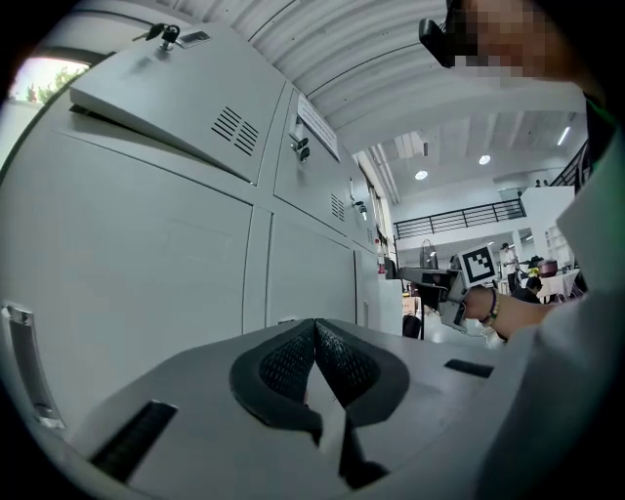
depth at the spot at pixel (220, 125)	14 cm
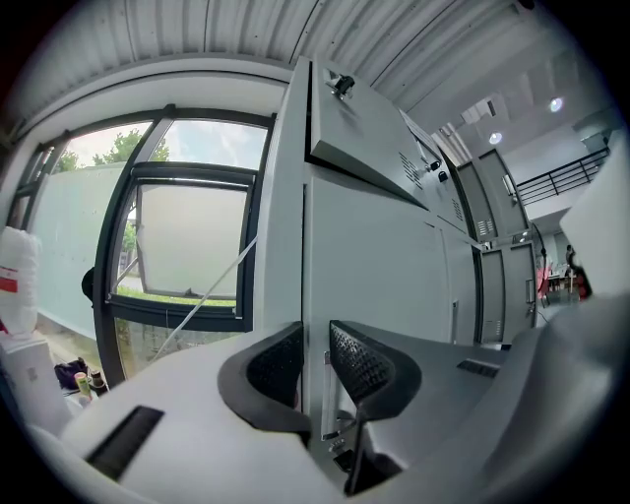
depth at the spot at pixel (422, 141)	33 cm
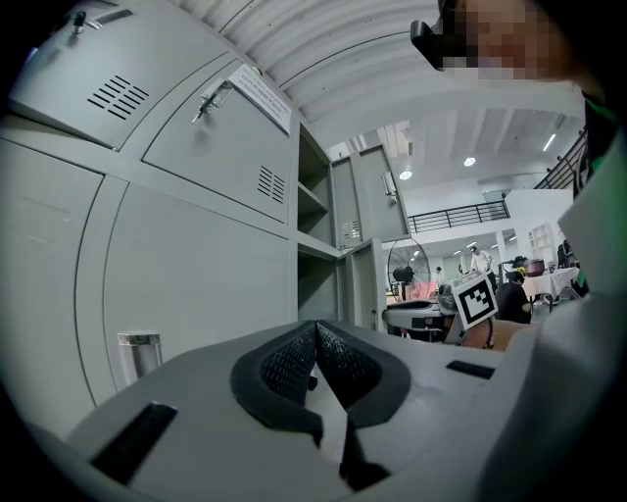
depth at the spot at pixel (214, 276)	16 cm
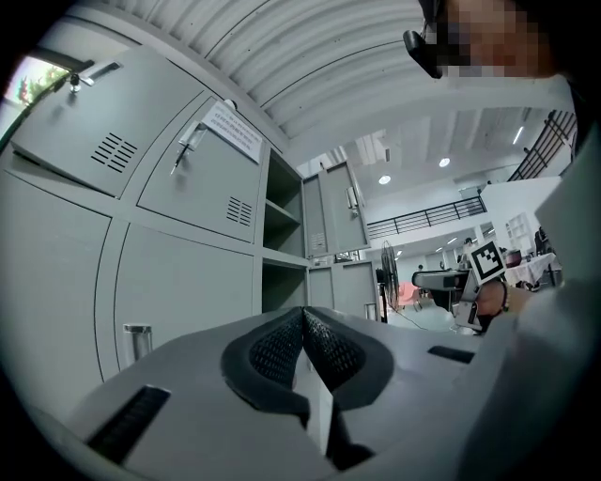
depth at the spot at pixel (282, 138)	135 cm
